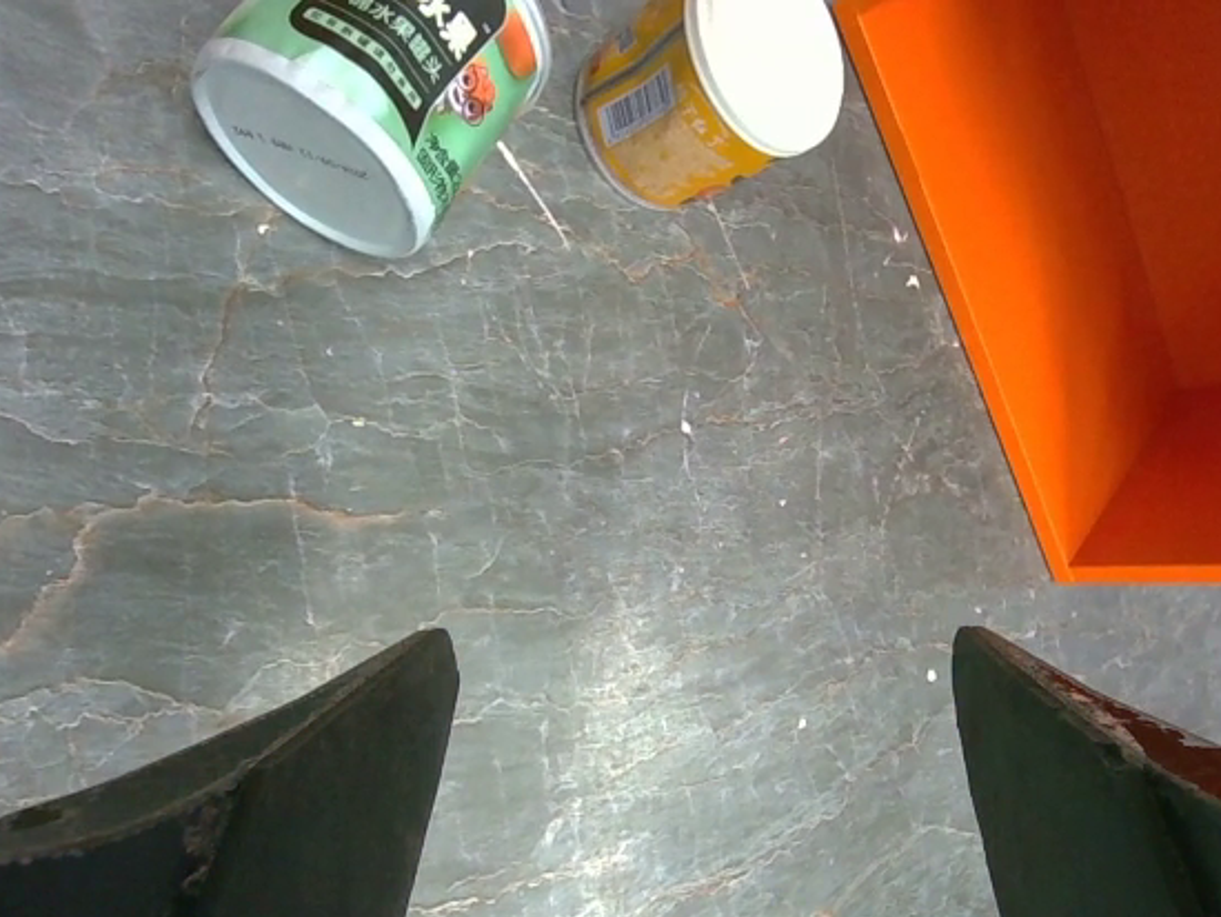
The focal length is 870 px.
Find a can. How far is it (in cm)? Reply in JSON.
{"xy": [356, 109], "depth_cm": 19.8}
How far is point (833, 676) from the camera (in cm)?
39.4
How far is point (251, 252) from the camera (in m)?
0.241
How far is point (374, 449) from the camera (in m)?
0.261
